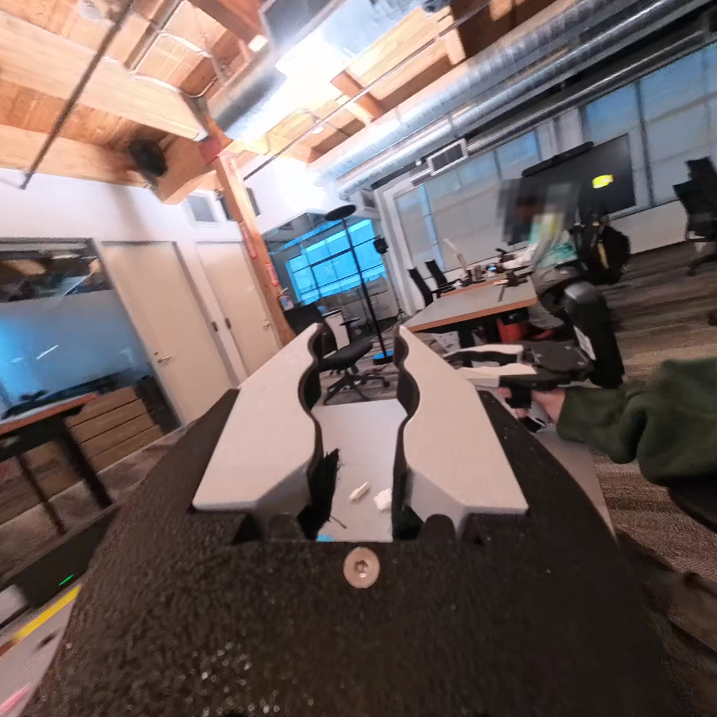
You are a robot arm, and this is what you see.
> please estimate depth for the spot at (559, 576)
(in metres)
0.05 m
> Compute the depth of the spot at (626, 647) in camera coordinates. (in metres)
0.04 m
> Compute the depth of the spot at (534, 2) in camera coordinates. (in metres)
3.42 m
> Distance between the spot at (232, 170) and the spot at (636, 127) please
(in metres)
6.01 m
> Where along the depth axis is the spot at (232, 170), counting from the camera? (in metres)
3.52 m
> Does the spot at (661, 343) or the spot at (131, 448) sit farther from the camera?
the spot at (131, 448)
